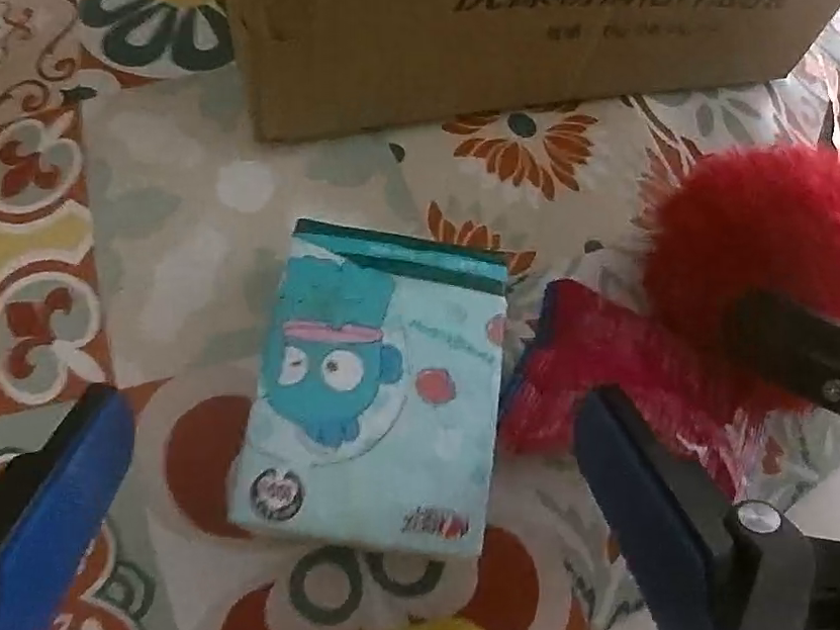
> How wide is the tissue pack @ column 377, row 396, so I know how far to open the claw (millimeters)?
Somewhere near 51 mm.
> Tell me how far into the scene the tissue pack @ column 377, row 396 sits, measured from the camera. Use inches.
4.9 in, roughly.
